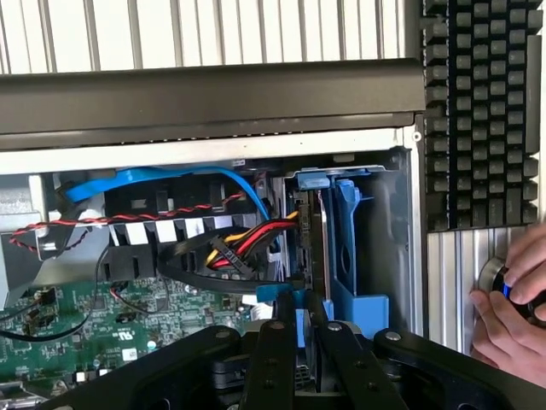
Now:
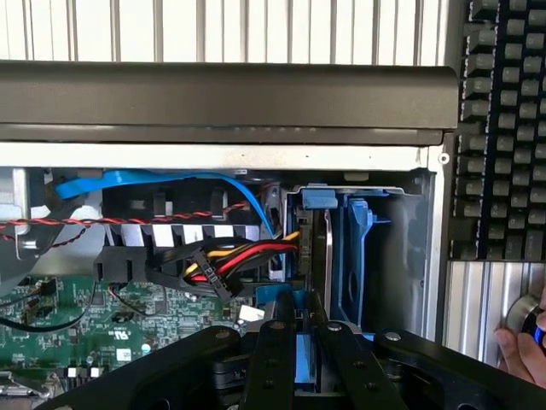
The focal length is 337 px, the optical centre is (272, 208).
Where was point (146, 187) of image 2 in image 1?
[150, 185]
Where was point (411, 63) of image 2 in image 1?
[376, 56]
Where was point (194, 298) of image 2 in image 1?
[194, 292]
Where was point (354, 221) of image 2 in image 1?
[342, 200]
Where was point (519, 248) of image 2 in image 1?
[484, 215]
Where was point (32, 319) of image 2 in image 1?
[34, 329]
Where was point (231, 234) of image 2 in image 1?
[230, 224]
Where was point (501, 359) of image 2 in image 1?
[477, 317]
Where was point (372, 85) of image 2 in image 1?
[351, 78]
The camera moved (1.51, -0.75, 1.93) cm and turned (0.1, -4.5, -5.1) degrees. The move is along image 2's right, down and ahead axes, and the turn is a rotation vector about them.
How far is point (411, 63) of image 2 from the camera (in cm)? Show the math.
Same point in image 1: (376, 56)
Lens distortion: small
Without the rotation = (376, 56) rotated by (-0.1, 4.5, 5.1) degrees = (419, 64)
Shift in x = 419 − 411 = 8 px, too small to triangulate
Depth by eye ≈ 31.5 cm
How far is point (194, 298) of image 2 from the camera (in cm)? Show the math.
Same point in image 1: (194, 292)
Lens distortion: small
Without the rotation = (194, 292) rotated by (-0.1, 4.5, 5.1) degrees = (214, 285)
Shift in x = 214 − 194 = 20 px
Pixels from centre = 214 − 272 = -58 px
Depth = (focal length × move right − pixels from centre × move ahead) ÷ shift = (337 × 1.51 − (-58) × 1.93) ÷ 20 = (508.87 − (-111.94)) ÷ 20 = 620.81 ÷ 20 = 31.0 cm
